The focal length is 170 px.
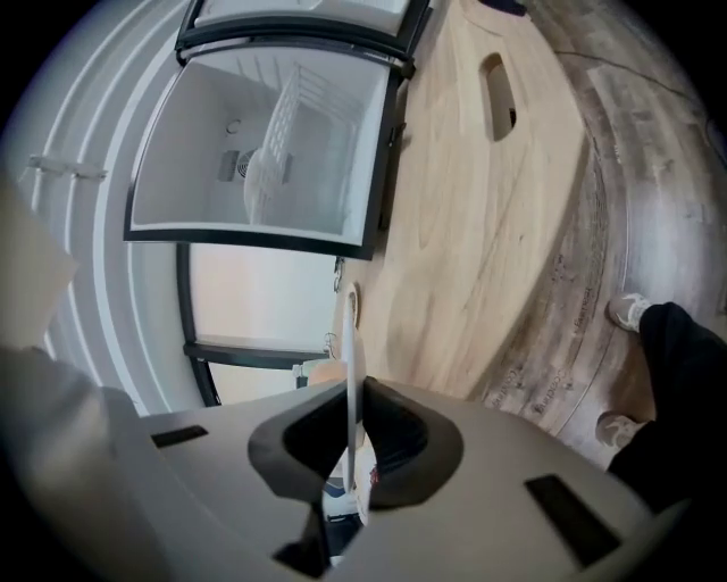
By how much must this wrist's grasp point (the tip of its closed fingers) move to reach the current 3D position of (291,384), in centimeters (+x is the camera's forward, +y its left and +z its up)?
(109.2, 54.9, -66.1)

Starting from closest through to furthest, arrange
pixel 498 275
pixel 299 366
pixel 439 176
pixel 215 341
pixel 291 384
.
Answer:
pixel 498 275, pixel 439 176, pixel 299 366, pixel 215 341, pixel 291 384

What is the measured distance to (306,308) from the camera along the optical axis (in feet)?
3.58

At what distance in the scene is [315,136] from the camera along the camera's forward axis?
35.6 centimetres

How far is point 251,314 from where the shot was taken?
3.323ft

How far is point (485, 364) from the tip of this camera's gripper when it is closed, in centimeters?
9.3

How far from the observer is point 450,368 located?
13.0cm

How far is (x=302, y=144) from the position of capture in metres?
0.36

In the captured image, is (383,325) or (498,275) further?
(383,325)

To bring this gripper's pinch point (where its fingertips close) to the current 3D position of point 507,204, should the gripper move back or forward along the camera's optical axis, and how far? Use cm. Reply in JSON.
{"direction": "back", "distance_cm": 2.0}

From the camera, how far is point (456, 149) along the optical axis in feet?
0.42

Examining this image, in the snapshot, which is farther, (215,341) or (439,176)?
(215,341)

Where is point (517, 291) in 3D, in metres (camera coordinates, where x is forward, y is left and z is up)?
(0.083, -0.094, 0.001)

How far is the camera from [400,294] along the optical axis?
0.23 m

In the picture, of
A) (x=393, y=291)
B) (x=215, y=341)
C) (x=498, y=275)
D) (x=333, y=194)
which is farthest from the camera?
(x=215, y=341)

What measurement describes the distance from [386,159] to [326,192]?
225 millimetres

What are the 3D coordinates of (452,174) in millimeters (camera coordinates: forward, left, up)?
(136, -87, 116)

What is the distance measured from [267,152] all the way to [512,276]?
367 mm

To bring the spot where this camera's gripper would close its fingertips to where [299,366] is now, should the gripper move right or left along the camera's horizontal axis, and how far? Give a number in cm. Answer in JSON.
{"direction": "left", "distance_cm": 20.0}

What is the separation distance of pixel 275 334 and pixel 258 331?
120 mm

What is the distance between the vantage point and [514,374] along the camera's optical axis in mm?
84

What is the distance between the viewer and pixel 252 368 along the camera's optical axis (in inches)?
42.32

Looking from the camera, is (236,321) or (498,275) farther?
(236,321)

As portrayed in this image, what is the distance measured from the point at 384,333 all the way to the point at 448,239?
17.1 cm

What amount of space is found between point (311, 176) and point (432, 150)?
0.34 m

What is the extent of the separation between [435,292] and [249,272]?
110.6cm

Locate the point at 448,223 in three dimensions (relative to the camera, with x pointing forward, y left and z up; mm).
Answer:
(145, -81, 66)
